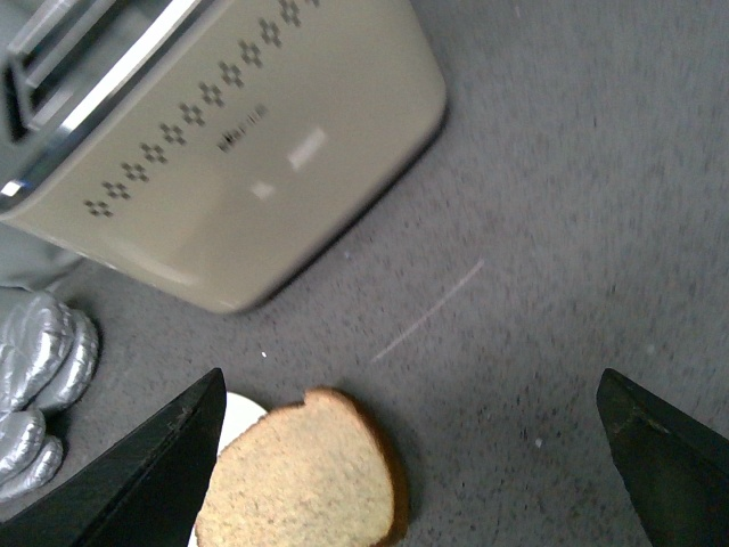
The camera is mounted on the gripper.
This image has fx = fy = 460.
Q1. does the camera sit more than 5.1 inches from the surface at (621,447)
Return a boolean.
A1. False

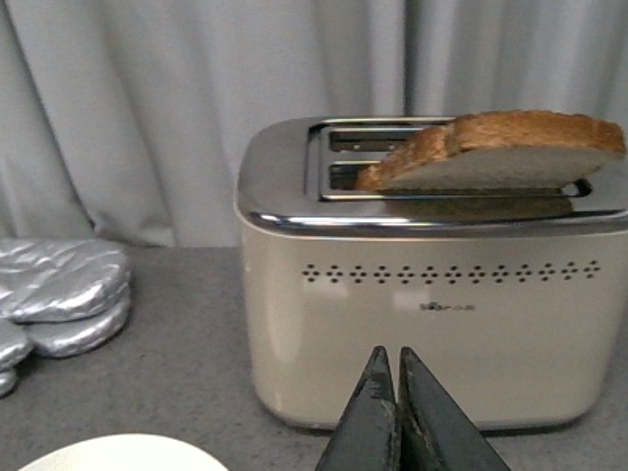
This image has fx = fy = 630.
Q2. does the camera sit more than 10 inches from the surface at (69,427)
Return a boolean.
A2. True

